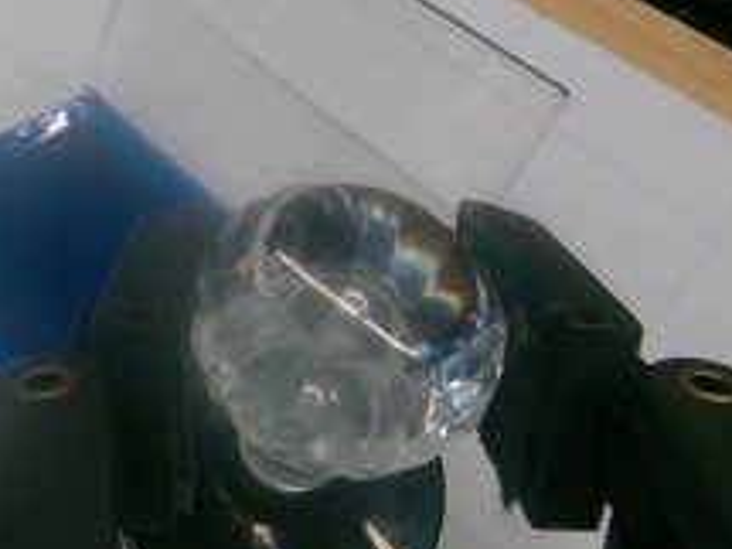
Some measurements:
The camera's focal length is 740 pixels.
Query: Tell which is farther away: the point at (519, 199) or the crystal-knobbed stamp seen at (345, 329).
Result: The point at (519, 199) is further away.
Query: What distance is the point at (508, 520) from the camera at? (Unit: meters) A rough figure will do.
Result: Around 0.20 m.
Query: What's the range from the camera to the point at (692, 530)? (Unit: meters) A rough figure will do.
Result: 0.06 m or so.
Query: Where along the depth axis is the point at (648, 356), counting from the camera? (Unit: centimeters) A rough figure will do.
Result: It's about 25 cm away.
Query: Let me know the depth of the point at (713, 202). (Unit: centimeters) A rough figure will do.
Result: Around 30 cm.
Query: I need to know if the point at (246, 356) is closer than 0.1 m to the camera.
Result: yep
